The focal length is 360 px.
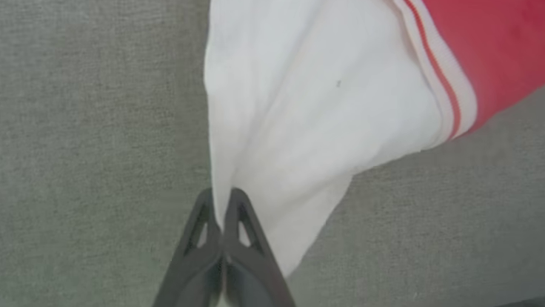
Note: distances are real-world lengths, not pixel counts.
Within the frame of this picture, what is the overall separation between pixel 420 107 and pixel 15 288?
0.646 feet

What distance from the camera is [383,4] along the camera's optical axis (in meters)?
0.152

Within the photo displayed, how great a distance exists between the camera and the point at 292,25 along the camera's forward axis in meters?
0.129

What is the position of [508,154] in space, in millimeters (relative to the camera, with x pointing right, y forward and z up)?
(117, 193, 0)

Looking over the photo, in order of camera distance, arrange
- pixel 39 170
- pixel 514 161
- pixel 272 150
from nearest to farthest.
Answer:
pixel 272 150
pixel 39 170
pixel 514 161

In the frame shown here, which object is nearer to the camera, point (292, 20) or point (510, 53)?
point (292, 20)

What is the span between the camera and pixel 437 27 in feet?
0.525

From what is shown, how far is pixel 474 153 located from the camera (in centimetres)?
19.1

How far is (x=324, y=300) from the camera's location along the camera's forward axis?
0.605ft

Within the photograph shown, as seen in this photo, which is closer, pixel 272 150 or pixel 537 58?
pixel 272 150

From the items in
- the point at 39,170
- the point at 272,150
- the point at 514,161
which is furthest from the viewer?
the point at 514,161

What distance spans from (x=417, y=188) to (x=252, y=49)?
113mm

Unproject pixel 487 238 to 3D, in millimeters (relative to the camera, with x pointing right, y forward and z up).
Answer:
(108, 196, -43)

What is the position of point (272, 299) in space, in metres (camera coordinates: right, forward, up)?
(0.000, 0.066, -0.026)

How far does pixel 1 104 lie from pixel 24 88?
0.013 meters

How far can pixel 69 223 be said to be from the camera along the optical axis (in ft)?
0.526

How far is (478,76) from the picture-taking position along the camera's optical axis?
162mm

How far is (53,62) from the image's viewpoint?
15.8 centimetres

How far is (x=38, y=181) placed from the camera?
158 millimetres

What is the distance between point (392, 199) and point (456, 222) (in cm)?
3.6

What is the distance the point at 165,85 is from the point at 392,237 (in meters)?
0.132

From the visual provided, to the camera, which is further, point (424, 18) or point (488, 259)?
point (488, 259)

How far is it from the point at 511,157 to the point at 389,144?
9.0 cm
